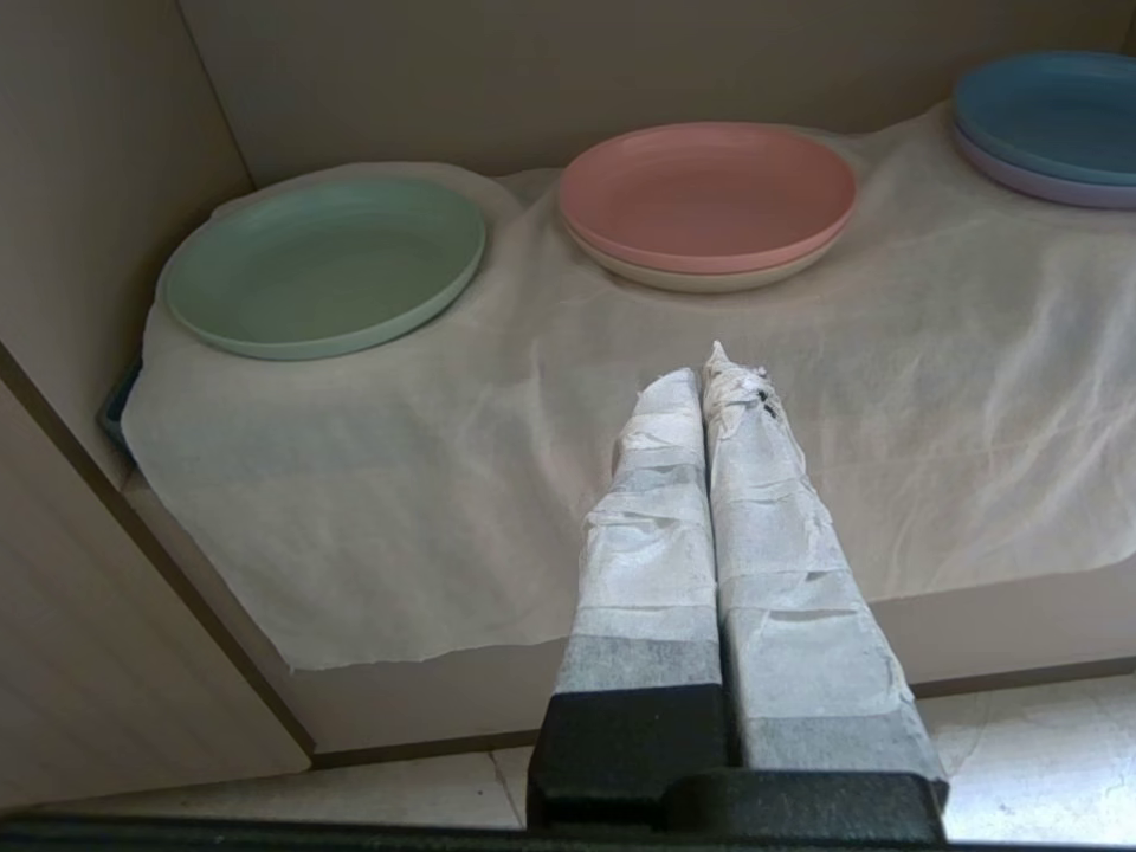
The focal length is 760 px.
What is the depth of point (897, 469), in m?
0.47
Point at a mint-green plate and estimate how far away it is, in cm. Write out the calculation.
Pixel: (327, 263)
Edge pixels: (158, 285), (483, 252)
Apparent size = sqrt((483 - 158)^2 + (285 - 252)^2) = 327 px
True size ≈ 19.9 cm
Depth = focal length * true size / apparent size = 760 * 19.9 / 327 = 46.3 cm
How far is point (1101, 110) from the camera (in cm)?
54.9
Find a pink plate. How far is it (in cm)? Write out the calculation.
Pixel: (707, 195)
Edge pixels: (560, 198), (854, 198)
Apparent size = 854 - 560 = 294 px
True size ≈ 18.4 cm
Depth = focal length * true size / apparent size = 760 * 18.4 / 294 = 47.6 cm
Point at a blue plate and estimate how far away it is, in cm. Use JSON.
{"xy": [1109, 114], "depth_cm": 54.4}
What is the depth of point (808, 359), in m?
0.44
